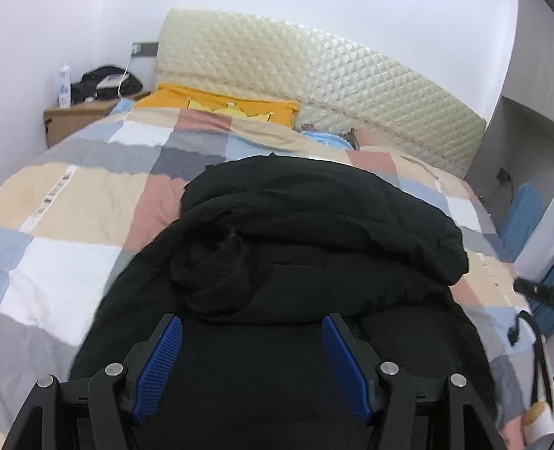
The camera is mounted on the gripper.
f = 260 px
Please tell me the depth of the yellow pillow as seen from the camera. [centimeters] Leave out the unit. 89.2
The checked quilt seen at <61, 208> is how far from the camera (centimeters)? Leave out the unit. 35.1
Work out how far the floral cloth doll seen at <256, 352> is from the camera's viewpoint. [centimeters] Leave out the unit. Not in view
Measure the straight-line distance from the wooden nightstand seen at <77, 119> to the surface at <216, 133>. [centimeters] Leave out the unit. 68.1
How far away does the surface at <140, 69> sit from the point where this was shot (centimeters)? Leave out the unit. 105.3
